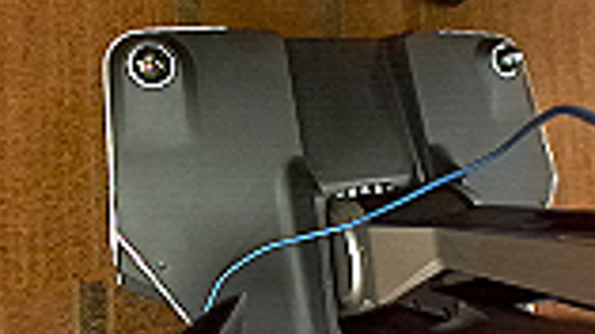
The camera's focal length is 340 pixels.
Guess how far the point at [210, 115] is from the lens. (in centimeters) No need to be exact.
It's roughly 43 cm from the lens.
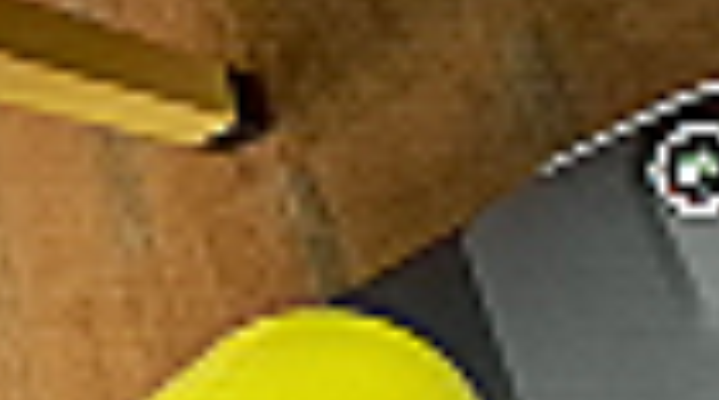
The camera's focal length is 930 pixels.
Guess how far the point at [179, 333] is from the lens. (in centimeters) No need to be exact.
It's roughly 121 cm from the lens.
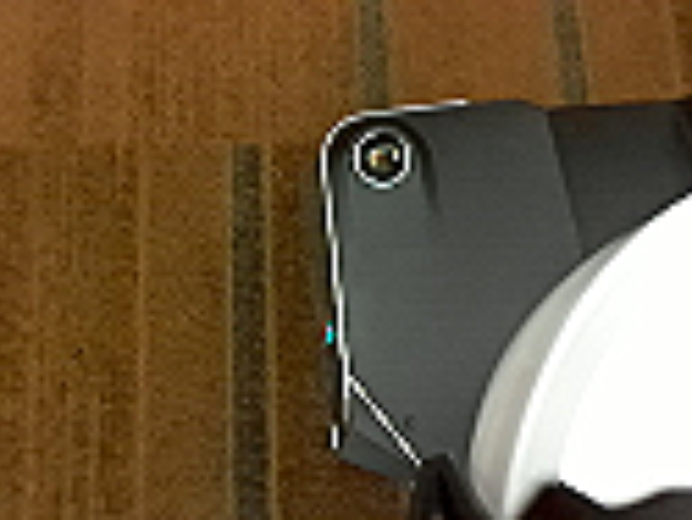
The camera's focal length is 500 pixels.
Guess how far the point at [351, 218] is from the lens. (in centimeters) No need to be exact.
It's roughly 45 cm from the lens.
